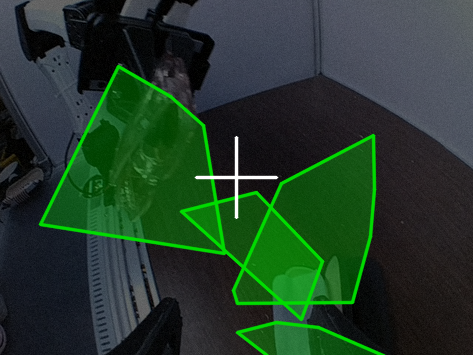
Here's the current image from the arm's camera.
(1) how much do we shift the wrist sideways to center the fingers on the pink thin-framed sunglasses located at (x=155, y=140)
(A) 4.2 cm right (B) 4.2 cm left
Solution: B
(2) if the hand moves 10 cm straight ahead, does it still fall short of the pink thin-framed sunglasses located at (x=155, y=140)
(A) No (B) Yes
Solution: A
